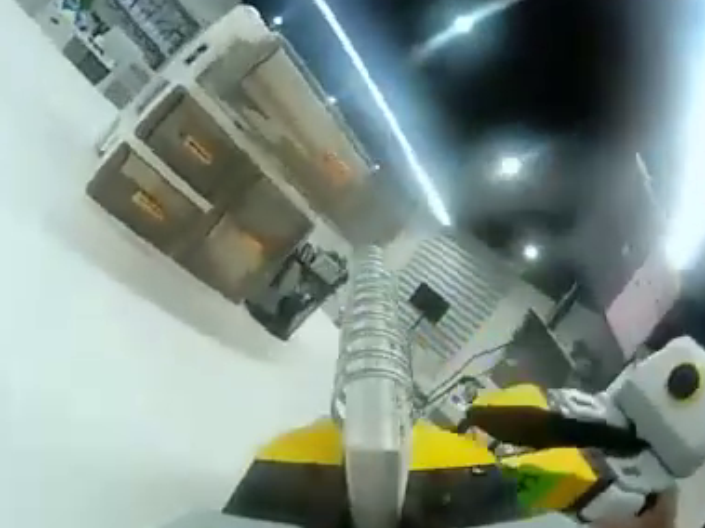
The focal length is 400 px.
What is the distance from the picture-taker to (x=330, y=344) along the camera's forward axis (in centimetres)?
78.4

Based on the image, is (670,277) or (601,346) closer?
(670,277)

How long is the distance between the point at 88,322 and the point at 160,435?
7.6 centimetres

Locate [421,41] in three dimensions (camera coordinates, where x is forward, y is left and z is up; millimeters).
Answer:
(2887, -562, 1859)

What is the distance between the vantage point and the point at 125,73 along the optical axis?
5.020 feet

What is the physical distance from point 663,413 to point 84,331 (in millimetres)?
323

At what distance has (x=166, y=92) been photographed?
11.74 inches

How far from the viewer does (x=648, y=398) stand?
0.17m

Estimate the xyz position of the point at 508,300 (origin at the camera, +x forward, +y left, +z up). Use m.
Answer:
(4.698, -1.967, -0.482)

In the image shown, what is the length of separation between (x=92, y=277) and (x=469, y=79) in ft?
10.75

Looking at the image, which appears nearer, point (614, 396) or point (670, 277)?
point (614, 396)

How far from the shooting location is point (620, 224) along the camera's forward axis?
2.727 ft

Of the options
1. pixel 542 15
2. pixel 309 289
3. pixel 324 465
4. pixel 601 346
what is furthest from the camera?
pixel 542 15

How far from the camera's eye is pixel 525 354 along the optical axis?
0.92 m

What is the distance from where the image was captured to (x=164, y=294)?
313 mm

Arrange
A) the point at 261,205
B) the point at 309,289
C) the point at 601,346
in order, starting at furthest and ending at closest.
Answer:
the point at 601,346, the point at 309,289, the point at 261,205

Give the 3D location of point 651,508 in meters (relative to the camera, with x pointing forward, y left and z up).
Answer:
(0.151, -0.177, -0.155)

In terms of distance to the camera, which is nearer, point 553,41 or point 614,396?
point 614,396

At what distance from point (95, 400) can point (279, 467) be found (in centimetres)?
11.9

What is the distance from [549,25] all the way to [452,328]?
363.8cm

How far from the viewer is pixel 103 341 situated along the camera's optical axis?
184mm

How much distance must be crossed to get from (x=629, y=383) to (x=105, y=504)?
10.85 inches

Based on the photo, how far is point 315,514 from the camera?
6.4 cm
